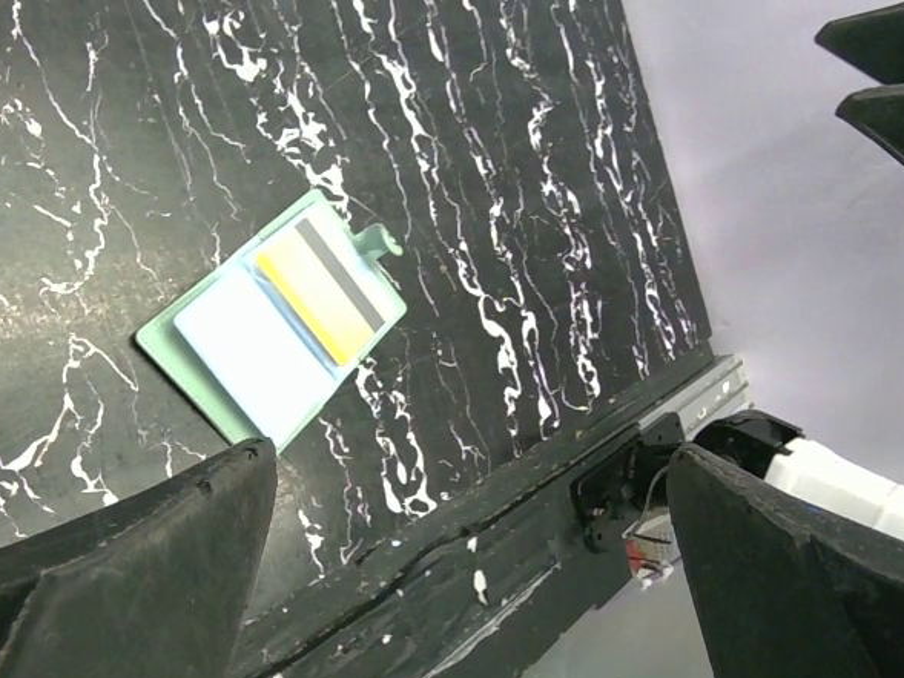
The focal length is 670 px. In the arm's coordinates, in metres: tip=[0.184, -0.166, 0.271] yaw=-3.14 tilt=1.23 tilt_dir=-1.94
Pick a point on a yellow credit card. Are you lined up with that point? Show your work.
Yellow credit card: at (298, 261)
Spot straight below the gripper: (99, 481)
Offset right in the image ≈ 0.094 m
Offset up in the image ≈ 0.137 m
Image right, in the arm's axes = (cos(yaw), sin(yaw)) = (cos(-3.14), sin(-3.14)) = (-1.000, -0.002)
Image up, in the arm's axes = (-sin(yaw), cos(yaw)) = (0.002, -1.000)
Move = offset right × image right + offset up × image up = 0.094 × (-1.000, -0.002) + 0.137 × (0.002, -1.000) = (-0.094, -0.137) m
Goal = tip + move = (0.184, -0.166) + (-0.094, -0.137) = (0.090, -0.303) m
Length of the move = √((-0.094)² + (-0.137)²) = 0.166 m
Lined up (within 0.02 m)? 0.166 ≥ 0.02, so no
